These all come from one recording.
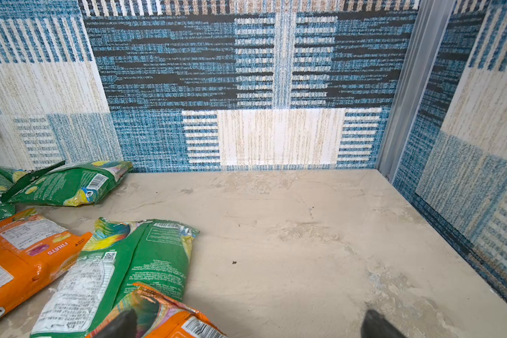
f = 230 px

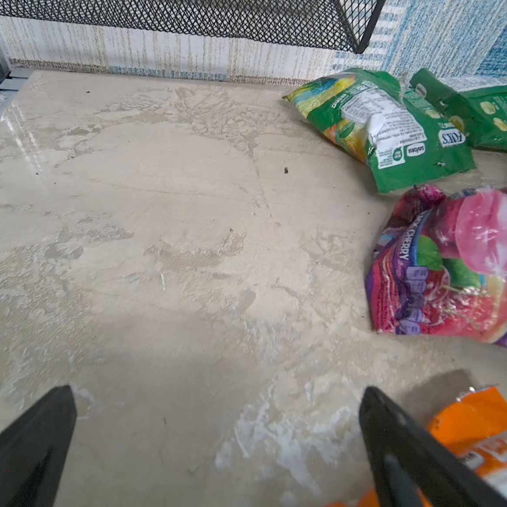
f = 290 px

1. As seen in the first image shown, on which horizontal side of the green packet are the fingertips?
right
